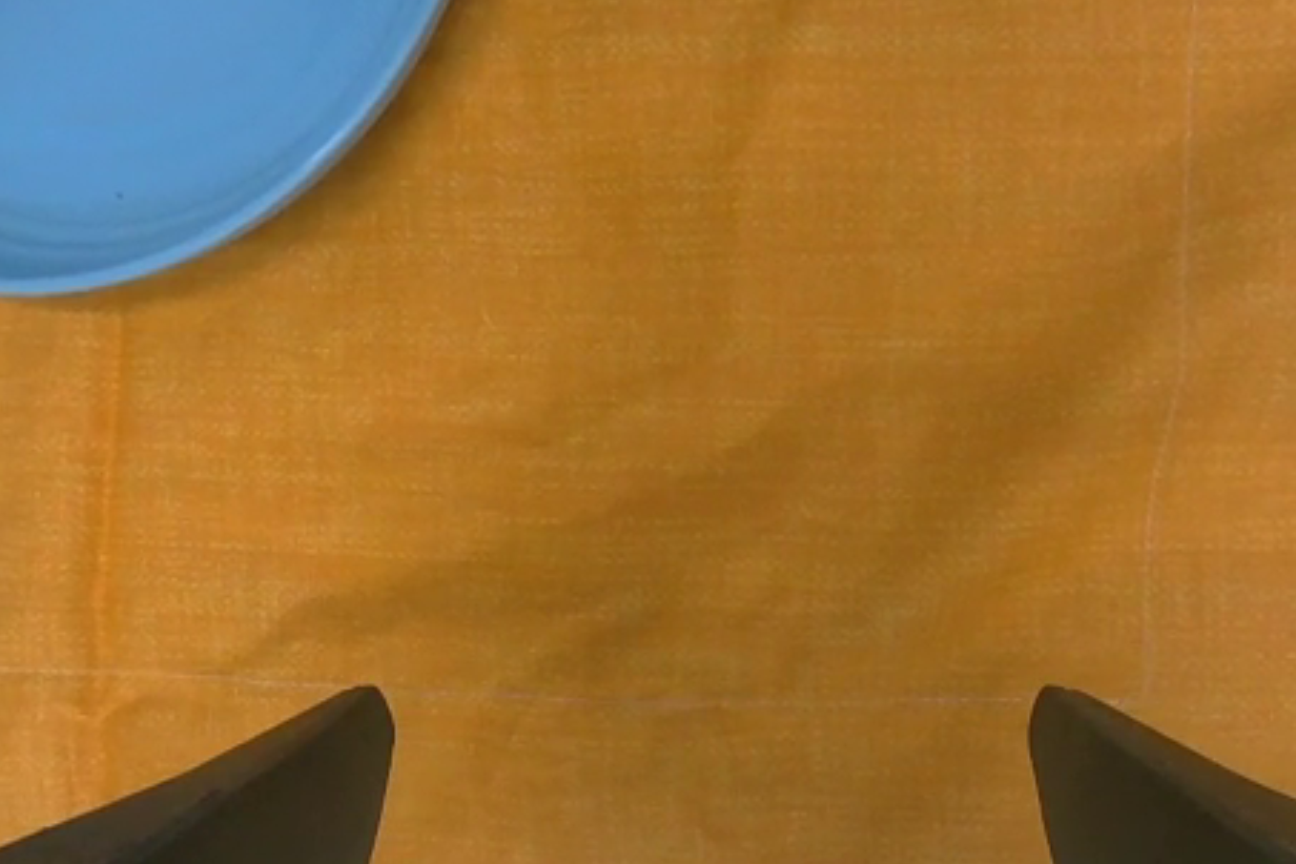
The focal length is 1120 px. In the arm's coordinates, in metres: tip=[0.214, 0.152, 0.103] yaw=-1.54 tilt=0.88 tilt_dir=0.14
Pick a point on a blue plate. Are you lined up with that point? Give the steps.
Blue plate: pixel (67, 81)
Spot straight below the gripper: (762, 654)
Gap right in the image ≈ -0.158 m
Gap up in the image ≈ 0.132 m
Image right, in the arm's axes = (cos(yaw), sin(yaw)) = (cos(-1.54), sin(-1.54)) = (0.031, -1.000)
Image up, in the arm's axes = (-sin(yaw), cos(yaw)) = (1.000, 0.031)
Move = gap right × image right + gap up × image up = -0.158 × (0.031, -1.000) + 0.132 × (1.000, 0.031) = (0.127, 0.162) m
Goal = tip + move = (0.214, 0.152) + (0.127, 0.162) = (0.341, 0.314) m
Distance to move = √(0.127² + 0.162²) = 0.206 m
Lined up (within 0.02 m)? 0.206 ≥ 0.02, so no
